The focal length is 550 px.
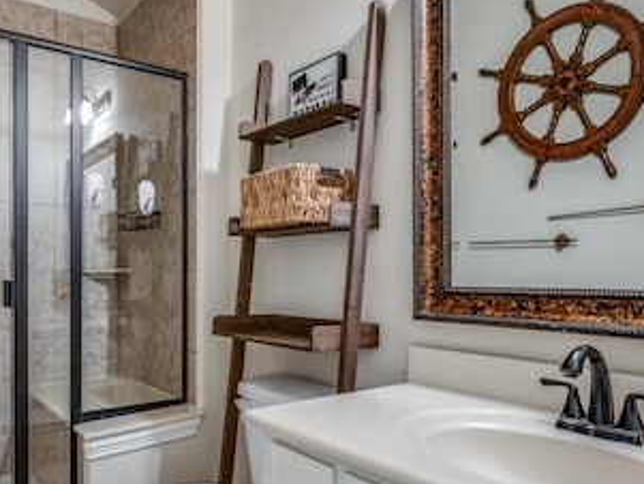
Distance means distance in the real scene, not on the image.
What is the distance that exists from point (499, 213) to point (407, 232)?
271 mm

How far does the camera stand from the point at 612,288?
3.72 feet

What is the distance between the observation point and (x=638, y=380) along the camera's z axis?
1054 millimetres

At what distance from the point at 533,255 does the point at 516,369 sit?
260 millimetres

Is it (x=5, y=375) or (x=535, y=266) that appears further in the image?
(x=5, y=375)

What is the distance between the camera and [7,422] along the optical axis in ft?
6.58

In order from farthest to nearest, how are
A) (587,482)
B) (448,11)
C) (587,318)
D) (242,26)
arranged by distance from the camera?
(242,26) > (448,11) > (587,318) > (587,482)

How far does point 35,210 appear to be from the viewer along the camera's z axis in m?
1.99

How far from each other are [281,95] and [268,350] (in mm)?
937

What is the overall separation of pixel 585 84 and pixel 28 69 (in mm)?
1806

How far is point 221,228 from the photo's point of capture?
2286 mm

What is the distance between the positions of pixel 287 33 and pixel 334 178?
69cm

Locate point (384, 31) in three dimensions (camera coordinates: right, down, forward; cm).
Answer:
(17, -59, 163)

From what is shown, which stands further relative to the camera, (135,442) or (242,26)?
(242,26)

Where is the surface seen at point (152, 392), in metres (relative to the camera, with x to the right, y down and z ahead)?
(-0.72, 0.65, 2.22)

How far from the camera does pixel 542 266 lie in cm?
126

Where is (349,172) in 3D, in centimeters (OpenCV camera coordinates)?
(8, -20, 167)

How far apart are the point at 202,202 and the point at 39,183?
61cm

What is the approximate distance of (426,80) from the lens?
149 centimetres

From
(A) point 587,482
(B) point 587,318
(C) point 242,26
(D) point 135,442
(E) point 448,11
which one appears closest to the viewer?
(A) point 587,482

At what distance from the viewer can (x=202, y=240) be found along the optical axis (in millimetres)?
2233

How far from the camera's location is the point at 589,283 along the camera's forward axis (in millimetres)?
1174

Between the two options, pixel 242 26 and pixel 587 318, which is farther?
pixel 242 26
